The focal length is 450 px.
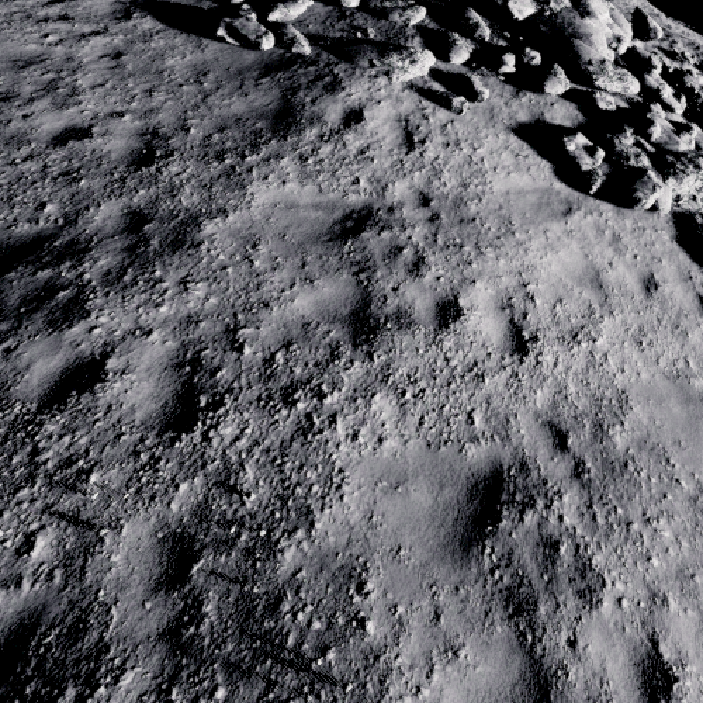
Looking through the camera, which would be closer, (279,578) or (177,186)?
(279,578)

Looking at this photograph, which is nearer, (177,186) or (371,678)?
(371,678)

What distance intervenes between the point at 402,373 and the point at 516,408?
4.85 ft

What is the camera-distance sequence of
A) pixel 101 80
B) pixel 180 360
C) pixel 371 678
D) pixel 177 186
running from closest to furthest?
pixel 371 678 < pixel 180 360 < pixel 177 186 < pixel 101 80

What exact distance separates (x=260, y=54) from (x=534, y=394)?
309 inches

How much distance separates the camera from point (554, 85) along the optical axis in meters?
9.31

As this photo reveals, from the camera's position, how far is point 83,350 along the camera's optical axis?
15.3 feet

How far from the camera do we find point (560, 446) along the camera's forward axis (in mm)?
5113

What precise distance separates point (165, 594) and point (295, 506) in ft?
3.80

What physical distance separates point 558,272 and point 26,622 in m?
7.29

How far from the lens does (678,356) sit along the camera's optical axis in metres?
6.61

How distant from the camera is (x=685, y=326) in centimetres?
699

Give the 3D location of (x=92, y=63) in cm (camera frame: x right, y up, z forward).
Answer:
(-422, 472, 758)

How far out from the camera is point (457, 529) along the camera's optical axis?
4.25 meters

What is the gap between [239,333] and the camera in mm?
5085

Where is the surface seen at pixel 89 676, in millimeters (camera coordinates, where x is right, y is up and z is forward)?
(-1774, -2217, 3250)

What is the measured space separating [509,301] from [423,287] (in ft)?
4.23

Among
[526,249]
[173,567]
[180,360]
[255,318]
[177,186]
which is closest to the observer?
[173,567]

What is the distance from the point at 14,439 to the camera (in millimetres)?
4094

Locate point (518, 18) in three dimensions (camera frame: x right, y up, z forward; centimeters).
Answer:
(397, 790, 1026)

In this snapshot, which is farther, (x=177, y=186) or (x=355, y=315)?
(x=177, y=186)

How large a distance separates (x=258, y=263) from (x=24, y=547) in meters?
3.59

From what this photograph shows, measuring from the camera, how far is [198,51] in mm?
8258
